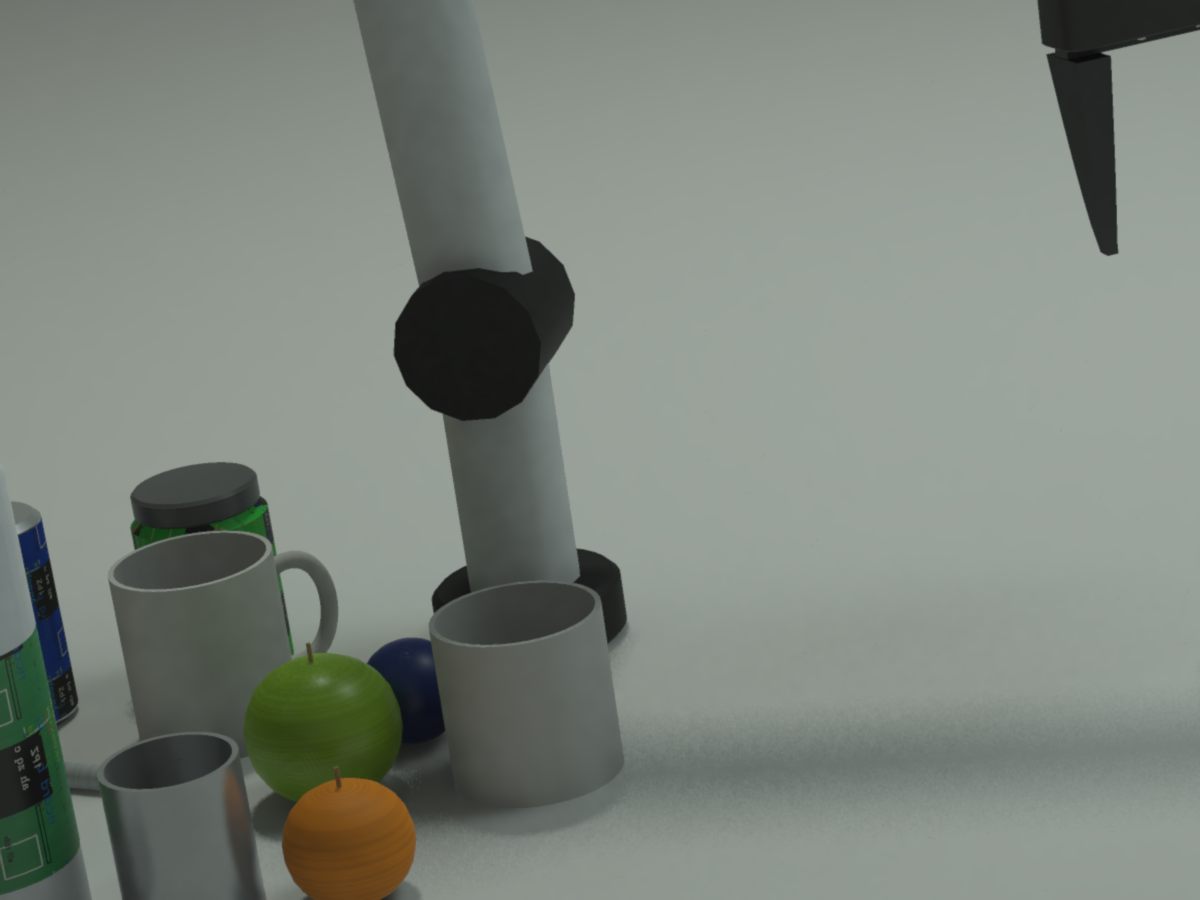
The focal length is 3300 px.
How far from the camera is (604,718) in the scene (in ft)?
5.518

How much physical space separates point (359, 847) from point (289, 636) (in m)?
0.353

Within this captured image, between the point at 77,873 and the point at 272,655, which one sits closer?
the point at 77,873

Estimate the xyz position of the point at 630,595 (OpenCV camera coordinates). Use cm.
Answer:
(1.8, 8.5, 193.9)

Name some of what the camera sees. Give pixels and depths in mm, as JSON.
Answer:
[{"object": "mug", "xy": [527, 693], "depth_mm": 1654}]

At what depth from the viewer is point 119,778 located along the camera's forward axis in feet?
5.207

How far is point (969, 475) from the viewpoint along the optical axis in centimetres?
205.6

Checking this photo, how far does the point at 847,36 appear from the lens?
3.367 meters

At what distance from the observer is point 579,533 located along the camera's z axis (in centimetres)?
205.3

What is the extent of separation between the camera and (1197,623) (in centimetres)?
178.2

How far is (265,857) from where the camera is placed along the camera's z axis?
1.660 metres

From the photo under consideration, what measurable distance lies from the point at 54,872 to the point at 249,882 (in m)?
0.094

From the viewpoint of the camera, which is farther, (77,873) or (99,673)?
(99,673)

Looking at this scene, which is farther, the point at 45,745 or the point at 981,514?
the point at 981,514

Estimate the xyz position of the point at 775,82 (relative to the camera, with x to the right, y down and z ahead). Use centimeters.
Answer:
(17.1, -35.7, 320.8)

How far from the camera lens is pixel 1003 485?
6.662 ft

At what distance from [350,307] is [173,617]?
901mm

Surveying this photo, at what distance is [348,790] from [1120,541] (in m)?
0.551
